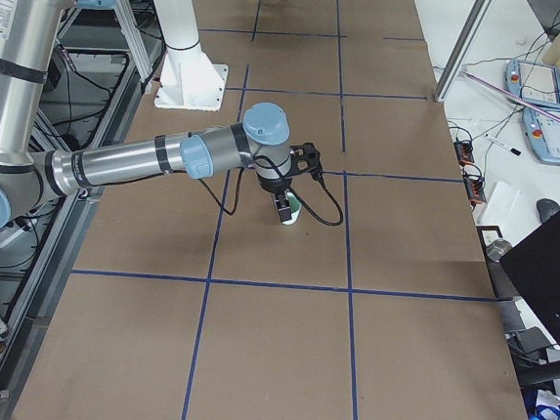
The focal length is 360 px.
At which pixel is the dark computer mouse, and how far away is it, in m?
(545, 207), 1.250 m
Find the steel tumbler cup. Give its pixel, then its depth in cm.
(496, 249), 108.4 cm
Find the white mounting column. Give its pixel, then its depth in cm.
(187, 78), 135.9 cm
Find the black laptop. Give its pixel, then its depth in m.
(551, 267), 0.826 m
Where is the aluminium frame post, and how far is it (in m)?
(478, 23), 1.151 m
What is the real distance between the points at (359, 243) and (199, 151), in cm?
65.3
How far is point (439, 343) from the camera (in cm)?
92.7
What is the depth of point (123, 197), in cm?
118.2
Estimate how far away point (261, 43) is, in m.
1.661
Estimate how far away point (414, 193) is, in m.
1.192
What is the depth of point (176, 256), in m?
1.063
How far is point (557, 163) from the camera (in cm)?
139.0
